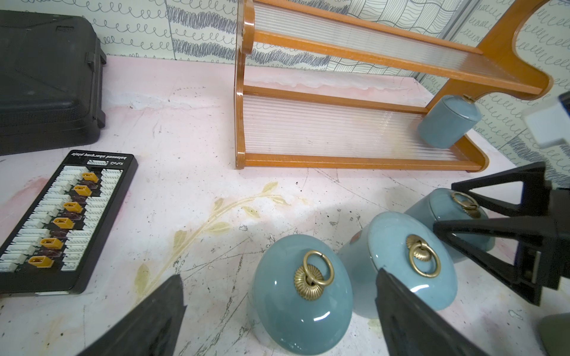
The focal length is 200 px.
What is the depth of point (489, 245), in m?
0.205
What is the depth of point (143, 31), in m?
0.407
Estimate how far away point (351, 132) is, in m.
0.414
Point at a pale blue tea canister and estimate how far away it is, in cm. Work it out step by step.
Pixel: (299, 295)
Endpoints: (251, 283), (352, 305)
Size in the image = sqrt((352 - 251)^2 + (305 - 283)^2) = 103 px
Real size ≈ 7.4 cm
Depth = focal length * real size / size in the image = 200 * 7.4 / 103 = 14.4 cm
